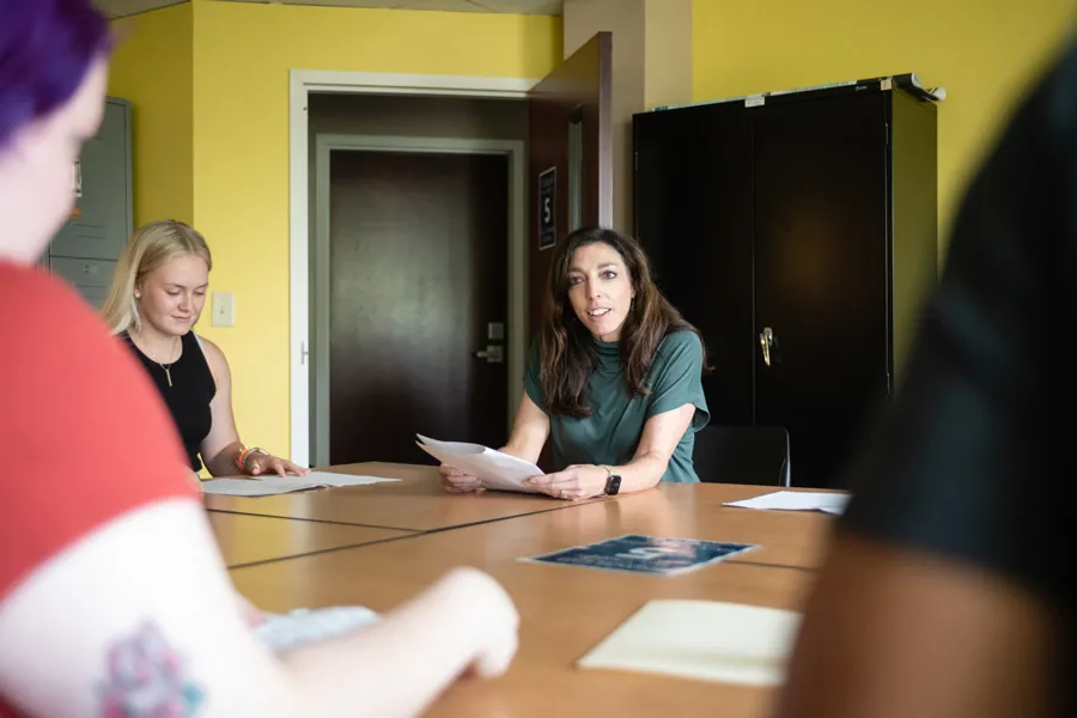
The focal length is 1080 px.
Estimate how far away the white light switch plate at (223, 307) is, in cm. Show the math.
Edges: (224, 291), (223, 327)
Real size ≈ 15.5 cm
Size in the image = √((224 − 223)² + (327 − 291)²) = 36 px
Depth = focal length × real size / size in the image = 1080 × 15.5 / 36 = 465.0 cm
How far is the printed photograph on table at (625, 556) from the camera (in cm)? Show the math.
Edges: (524, 559), (754, 546)
Real size ≈ 30.5 cm
Size in the image = √((754 − 524)² + (559 − 546)²) = 230 px
Depth = focal length × real size / size in the image = 1080 × 30.5 / 230 = 143.2 cm
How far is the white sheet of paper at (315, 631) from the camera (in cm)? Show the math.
Edges: (255, 635), (379, 616)
Real size ≈ 10.3 cm
Size in the image = √((379 − 255)² + (635 − 616)²) = 125 px
Depth = focal length × real size / size in the image = 1080 × 10.3 / 125 = 89.0 cm
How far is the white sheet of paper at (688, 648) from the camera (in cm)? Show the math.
Edges: (580, 659), (782, 681)
Real size ≈ 18.1 cm
Size in the image = √((782 − 580)² + (681 − 659)²) = 203 px
Depth = focal length × real size / size in the image = 1080 × 18.1 / 203 = 96.3 cm
